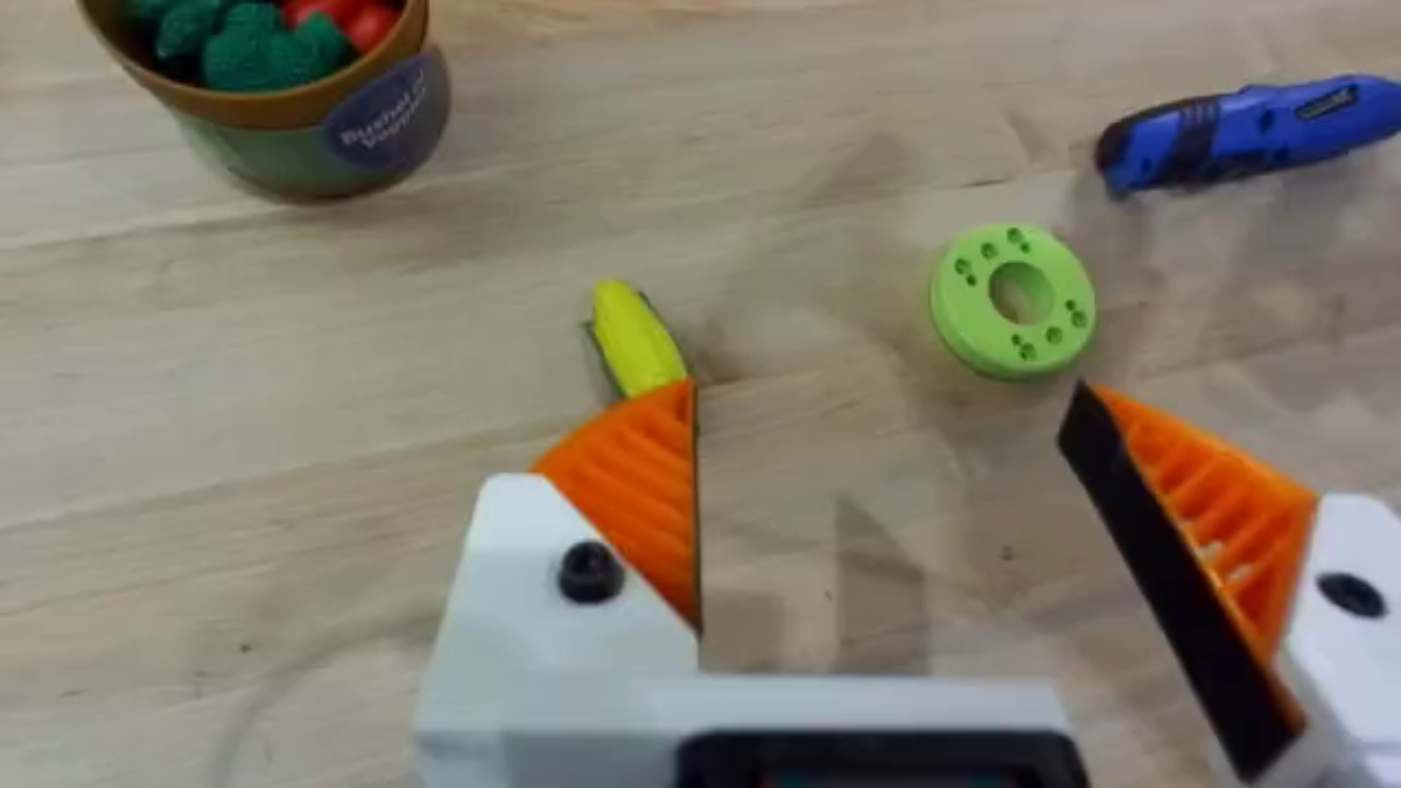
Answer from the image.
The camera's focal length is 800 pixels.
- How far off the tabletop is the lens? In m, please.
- approx. 0.390 metres
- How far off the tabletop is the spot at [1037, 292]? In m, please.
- approx. 0.026 metres
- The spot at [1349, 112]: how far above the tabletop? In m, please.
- approx. 0.081 metres
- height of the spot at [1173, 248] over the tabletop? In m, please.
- approx. 0.000 metres
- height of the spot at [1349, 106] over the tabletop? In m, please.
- approx. 0.083 metres
